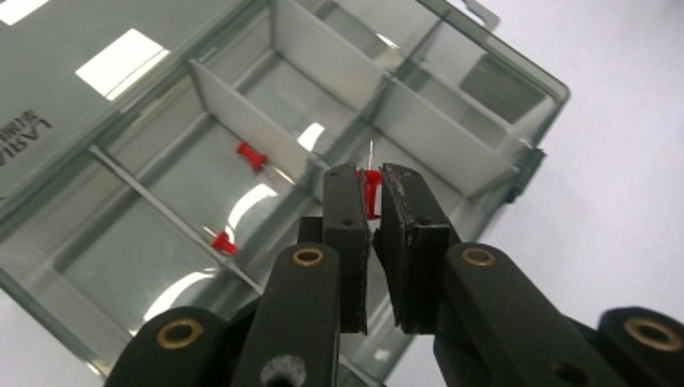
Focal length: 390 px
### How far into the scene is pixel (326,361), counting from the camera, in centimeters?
About 4.9 cm.

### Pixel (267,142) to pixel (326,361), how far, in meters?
About 0.125 m.

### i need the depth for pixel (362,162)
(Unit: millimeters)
About 191 mm.

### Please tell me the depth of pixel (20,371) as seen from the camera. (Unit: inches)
About 5.8 in.

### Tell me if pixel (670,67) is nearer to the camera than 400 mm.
Yes.

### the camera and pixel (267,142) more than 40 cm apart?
No.

